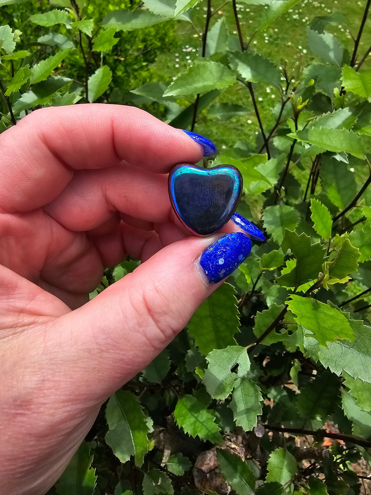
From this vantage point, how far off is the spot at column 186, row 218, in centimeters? 22.0
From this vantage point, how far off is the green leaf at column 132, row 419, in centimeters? 24.2
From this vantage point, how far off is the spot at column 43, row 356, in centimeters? 18.5
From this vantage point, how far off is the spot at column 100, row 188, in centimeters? 26.2
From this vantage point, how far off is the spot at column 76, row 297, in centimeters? 29.4
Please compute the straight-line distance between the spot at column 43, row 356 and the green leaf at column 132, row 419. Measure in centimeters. 7.7
